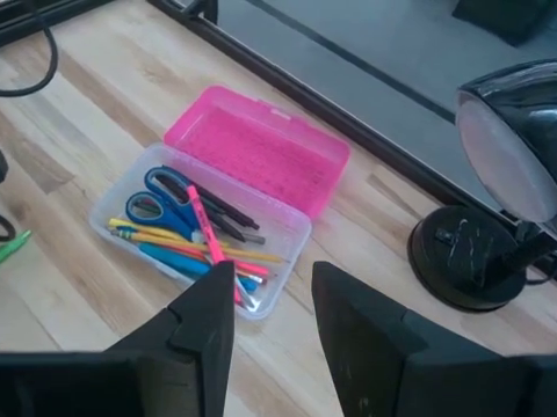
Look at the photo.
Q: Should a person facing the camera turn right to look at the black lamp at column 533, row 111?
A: no
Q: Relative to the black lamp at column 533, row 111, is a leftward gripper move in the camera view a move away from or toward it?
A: away from
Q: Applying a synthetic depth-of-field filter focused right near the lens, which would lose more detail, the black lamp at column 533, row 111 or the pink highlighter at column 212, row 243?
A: the pink highlighter
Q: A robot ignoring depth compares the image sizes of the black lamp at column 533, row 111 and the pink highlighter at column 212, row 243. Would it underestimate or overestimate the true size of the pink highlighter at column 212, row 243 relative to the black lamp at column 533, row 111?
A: underestimate
